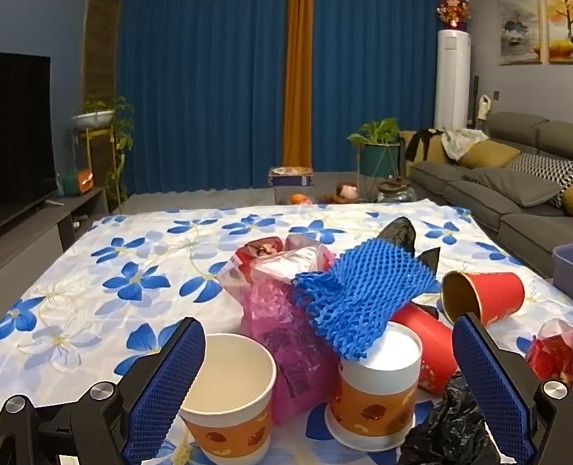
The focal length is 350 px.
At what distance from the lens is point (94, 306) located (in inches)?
15.57

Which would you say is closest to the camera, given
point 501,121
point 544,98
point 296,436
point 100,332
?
point 296,436

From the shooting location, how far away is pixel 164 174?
339.0 centimetres

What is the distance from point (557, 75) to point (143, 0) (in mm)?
3905

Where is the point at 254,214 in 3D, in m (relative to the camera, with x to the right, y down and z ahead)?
(-0.067, -0.036, 0.709)

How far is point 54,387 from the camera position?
0.843ft

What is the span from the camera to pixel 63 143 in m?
2.041

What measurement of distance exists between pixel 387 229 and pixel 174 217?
47.9 cm

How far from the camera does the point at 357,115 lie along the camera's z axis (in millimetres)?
3315

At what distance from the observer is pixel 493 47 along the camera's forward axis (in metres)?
2.613

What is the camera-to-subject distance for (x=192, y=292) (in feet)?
1.421

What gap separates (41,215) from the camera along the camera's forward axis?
5.109 ft

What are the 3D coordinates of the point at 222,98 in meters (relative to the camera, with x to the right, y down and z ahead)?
(-0.655, -1.311, 3.188)

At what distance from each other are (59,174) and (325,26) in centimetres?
272.3

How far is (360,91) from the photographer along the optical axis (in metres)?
3.231

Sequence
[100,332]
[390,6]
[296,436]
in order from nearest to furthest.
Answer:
[296,436] < [100,332] < [390,6]

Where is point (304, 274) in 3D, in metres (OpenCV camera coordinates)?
(0.011, 0.028, 0.228)

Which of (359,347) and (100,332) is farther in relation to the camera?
(100,332)

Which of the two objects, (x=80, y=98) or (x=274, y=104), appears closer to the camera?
(x=80, y=98)

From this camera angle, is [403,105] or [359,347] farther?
[403,105]

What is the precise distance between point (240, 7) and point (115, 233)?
124.29 inches

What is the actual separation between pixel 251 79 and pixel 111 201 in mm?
1763

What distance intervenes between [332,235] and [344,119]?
2.996 metres
